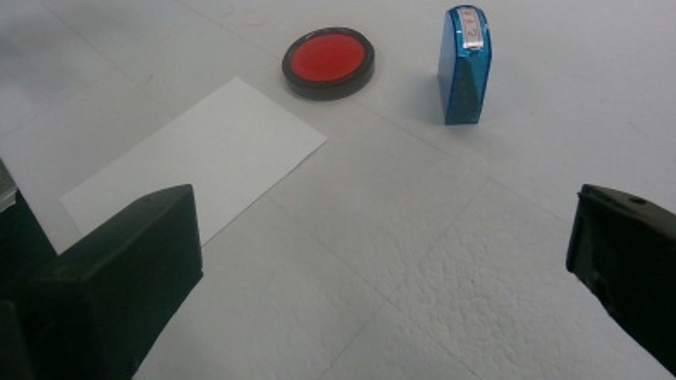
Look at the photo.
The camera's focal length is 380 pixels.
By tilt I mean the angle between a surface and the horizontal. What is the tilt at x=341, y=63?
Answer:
2°
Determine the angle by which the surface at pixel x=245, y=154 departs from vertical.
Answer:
89°
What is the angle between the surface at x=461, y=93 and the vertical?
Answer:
2°
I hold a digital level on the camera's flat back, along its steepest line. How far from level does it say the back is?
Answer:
33°
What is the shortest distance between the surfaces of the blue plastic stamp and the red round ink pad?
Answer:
2 in
